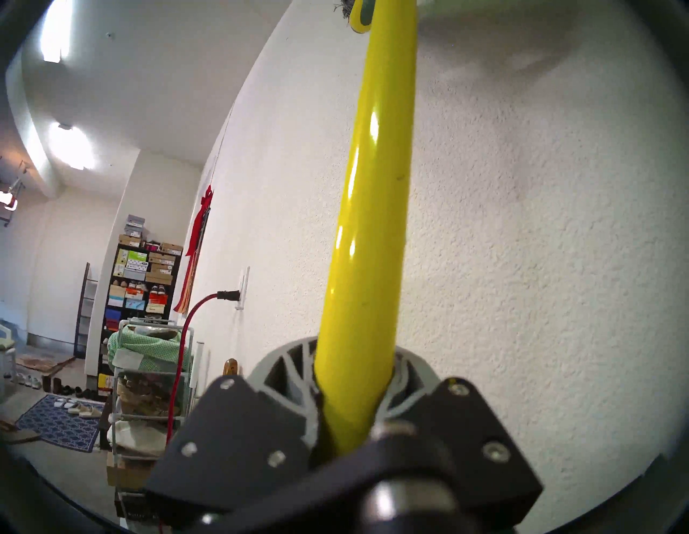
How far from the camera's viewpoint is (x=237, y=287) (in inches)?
29.85

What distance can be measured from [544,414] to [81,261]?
6.430 m

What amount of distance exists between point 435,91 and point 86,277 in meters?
6.264

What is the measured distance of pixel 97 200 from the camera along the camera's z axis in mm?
4437

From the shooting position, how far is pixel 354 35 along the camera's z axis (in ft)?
1.691

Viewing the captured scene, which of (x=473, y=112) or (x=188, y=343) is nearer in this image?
(x=473, y=112)

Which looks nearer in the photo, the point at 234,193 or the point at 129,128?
the point at 234,193

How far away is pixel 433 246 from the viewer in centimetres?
24.9

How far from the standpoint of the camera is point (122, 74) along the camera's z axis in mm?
2001

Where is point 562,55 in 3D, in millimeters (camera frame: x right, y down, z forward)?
(194, -180, 168)

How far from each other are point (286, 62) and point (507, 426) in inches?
51.39

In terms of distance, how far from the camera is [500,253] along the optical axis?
0.643 ft

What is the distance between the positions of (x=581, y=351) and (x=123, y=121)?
163.59 inches

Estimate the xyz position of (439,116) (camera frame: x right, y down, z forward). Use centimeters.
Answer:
(11.1, -16.2, 27.6)

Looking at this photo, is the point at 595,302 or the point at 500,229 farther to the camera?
the point at 500,229

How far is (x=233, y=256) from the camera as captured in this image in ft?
2.869

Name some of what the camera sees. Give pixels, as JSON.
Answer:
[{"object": "pole", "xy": [376, 186]}]

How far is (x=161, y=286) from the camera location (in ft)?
9.602
